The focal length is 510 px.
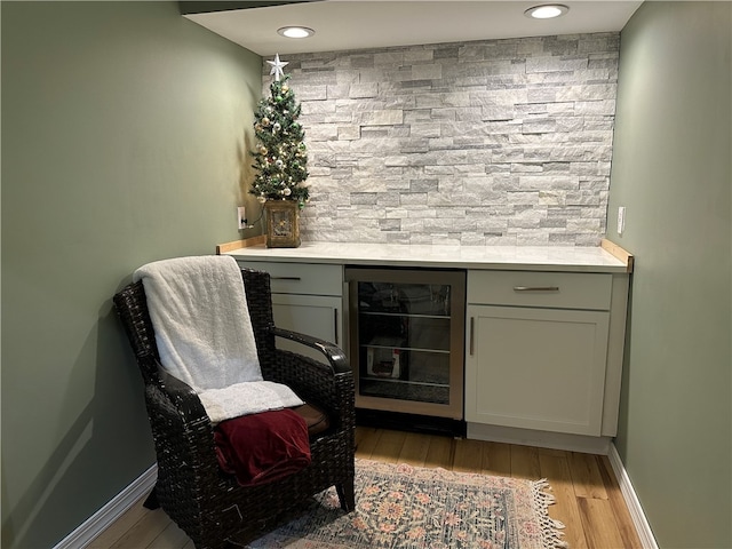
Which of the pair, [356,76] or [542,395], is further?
[356,76]

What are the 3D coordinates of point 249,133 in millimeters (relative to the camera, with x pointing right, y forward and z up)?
(-629, 2777, 765)

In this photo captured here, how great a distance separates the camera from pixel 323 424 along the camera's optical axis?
5.87 ft

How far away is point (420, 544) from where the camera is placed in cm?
175

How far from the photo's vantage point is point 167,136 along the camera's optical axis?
6.96ft

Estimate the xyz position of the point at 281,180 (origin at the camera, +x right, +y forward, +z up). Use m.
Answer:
(-0.42, 2.58, 0.48)

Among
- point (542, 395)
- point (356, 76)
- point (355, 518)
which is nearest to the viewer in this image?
point (355, 518)

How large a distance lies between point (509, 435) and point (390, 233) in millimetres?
1204

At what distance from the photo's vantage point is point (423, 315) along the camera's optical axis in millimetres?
2457

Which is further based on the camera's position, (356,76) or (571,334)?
(356,76)

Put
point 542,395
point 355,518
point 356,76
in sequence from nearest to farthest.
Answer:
point 355,518
point 542,395
point 356,76

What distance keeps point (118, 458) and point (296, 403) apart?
0.72 metres

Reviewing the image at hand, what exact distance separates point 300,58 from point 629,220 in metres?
1.87

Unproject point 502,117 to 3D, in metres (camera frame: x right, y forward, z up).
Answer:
(0.69, 2.60, 0.80)

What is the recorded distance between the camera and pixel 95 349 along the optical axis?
1796 mm

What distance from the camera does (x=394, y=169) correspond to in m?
2.78

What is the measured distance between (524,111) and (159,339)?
2004 mm

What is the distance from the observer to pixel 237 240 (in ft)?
8.82

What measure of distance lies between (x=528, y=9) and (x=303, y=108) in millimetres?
1269

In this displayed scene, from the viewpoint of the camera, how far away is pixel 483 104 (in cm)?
262

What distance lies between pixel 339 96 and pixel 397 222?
75 cm

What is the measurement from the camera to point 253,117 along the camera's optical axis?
2807 millimetres

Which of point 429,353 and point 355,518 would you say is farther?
point 429,353
